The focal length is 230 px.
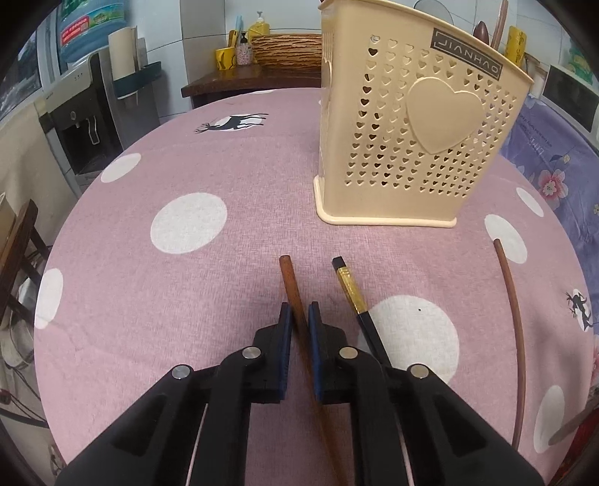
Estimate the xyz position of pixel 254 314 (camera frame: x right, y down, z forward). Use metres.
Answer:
(-0.027, 0.038, 0.131)

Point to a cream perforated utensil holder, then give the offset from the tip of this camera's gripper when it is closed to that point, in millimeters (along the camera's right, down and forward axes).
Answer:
(416, 123), offset (66, -107, -27)

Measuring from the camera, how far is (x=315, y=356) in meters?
0.08

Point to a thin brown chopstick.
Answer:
(513, 310)

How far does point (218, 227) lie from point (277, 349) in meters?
0.12

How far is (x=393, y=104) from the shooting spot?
0.318 ft

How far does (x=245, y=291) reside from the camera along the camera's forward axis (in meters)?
0.14

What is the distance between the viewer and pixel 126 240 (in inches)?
6.32

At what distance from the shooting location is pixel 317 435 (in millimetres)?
90

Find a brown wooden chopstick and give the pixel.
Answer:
[290,279]

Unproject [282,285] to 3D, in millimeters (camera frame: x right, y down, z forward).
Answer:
(-11, 22, 143)

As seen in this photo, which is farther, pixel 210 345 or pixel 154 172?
pixel 154 172

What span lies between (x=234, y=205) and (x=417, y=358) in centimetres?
17.8

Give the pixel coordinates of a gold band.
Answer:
(352, 290)

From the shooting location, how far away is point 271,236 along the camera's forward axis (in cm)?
16.6

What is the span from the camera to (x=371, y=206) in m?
0.16

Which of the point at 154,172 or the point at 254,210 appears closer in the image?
the point at 254,210

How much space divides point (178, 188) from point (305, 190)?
0.414ft

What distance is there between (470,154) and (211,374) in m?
0.20

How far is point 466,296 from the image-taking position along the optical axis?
0.14 metres

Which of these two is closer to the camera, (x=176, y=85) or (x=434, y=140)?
(x=434, y=140)
